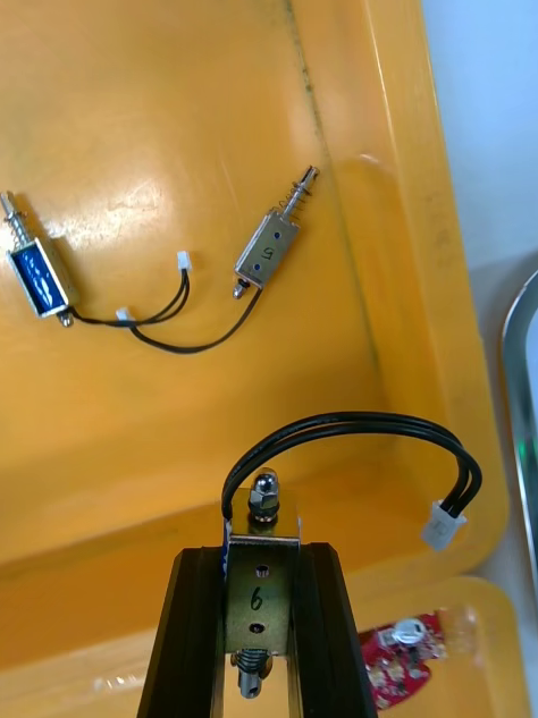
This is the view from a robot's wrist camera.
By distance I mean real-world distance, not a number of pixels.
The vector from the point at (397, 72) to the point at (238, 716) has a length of 35.2 cm.
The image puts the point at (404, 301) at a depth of 16.0 cm.
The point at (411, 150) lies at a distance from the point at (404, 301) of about 5.1 cm.
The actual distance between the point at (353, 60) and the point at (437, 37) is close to 7.3 cm.
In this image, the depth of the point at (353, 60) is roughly 13.5 cm.
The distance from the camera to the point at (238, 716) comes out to 28.5 cm.
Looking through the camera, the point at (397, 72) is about 12.2 cm away.
